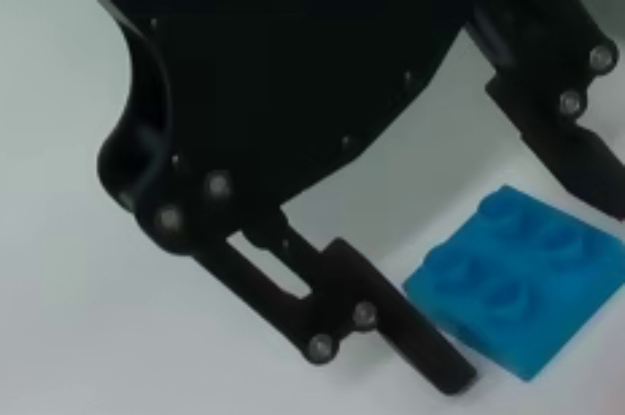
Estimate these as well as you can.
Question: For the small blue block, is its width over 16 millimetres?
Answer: Yep

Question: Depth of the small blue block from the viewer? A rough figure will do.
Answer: 312 millimetres

